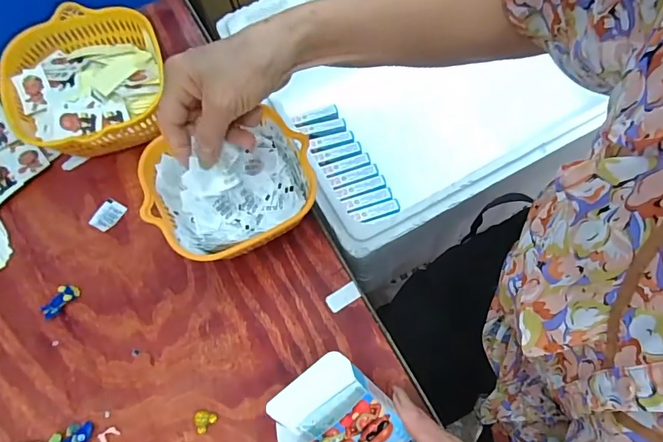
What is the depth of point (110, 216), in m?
0.43
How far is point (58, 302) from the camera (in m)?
0.40
